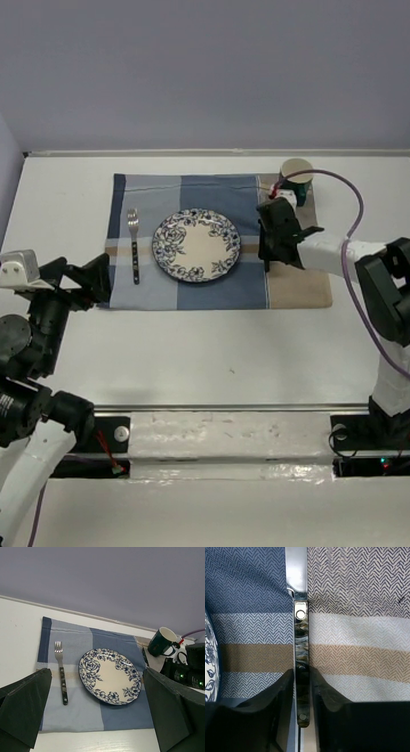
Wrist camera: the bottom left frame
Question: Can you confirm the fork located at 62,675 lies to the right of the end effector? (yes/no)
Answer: no

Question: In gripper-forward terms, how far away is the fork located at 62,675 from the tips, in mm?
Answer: approx. 168mm

